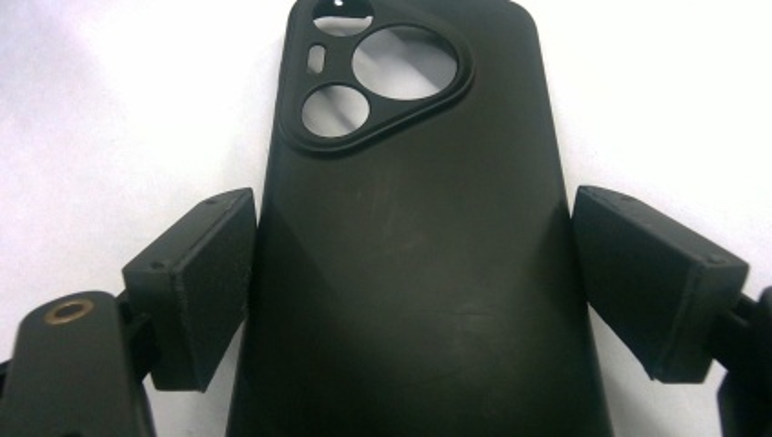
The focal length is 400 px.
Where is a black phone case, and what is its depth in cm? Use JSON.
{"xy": [419, 335], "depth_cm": 7.7}
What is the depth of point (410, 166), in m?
0.092
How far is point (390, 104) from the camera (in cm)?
9.8
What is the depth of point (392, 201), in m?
0.088
